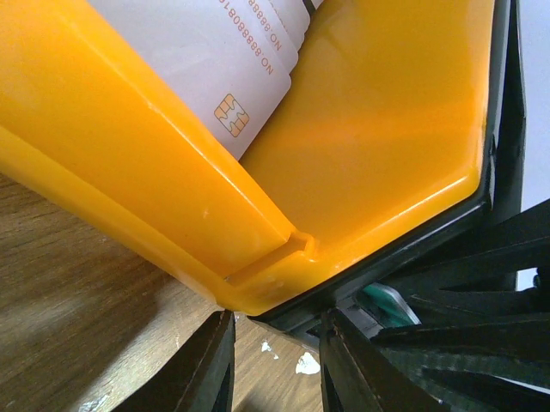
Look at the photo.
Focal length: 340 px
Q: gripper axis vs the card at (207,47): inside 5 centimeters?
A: No.
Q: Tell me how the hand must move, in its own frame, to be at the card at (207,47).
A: Left 1.9 centimeters, then up 7.2 centimeters, then forward 3.2 centimeters.
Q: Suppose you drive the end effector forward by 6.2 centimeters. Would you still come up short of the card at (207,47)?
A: No.
